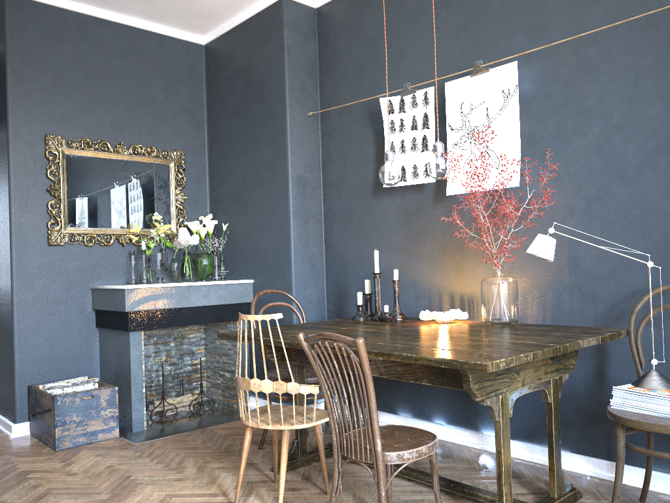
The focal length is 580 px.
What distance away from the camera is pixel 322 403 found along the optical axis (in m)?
4.16

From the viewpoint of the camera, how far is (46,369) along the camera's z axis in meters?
3.97

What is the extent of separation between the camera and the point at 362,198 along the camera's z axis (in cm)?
395

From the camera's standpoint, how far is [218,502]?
261 cm

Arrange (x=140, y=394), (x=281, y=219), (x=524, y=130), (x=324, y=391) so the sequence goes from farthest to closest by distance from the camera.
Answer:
(x=281, y=219) → (x=140, y=394) → (x=524, y=130) → (x=324, y=391)

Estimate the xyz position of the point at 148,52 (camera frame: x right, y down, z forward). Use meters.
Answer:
(-1.46, -1.64, 4.55)

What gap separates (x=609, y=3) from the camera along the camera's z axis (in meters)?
2.72

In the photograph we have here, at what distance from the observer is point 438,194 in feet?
11.4

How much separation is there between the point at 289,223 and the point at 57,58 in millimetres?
2010

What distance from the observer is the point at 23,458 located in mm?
3341

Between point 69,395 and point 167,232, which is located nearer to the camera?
point 69,395

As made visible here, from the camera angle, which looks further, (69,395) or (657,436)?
(69,395)

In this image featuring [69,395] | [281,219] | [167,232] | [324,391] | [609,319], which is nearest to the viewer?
[324,391]

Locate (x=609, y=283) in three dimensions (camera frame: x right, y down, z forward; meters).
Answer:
(1.29, 0.11, 2.74)

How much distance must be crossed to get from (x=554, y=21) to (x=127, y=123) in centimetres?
308

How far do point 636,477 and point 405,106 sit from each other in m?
2.32

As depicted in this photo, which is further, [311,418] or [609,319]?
[609,319]

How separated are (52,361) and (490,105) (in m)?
3.29

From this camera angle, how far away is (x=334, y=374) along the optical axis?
2.01 meters

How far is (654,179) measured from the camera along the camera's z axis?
2.58 m

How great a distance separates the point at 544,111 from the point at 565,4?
1.69 feet

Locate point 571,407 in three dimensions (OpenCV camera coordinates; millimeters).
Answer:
(1175, 726, 2883)

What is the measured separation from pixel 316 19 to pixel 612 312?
2918 millimetres
